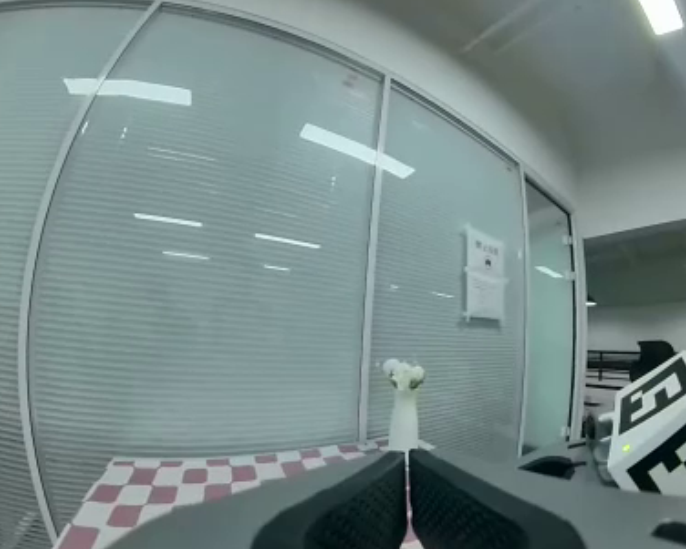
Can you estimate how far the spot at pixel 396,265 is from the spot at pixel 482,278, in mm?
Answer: About 538 mm, straight-line.
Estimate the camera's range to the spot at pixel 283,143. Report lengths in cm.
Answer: It's roughly 99.0 cm from the lens.
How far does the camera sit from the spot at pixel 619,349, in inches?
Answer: Estimated at 142.7 in.
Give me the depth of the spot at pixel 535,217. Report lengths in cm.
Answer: 169.6 cm.
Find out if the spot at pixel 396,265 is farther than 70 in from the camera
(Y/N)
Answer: N.
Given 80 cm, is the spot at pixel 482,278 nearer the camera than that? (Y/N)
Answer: N.
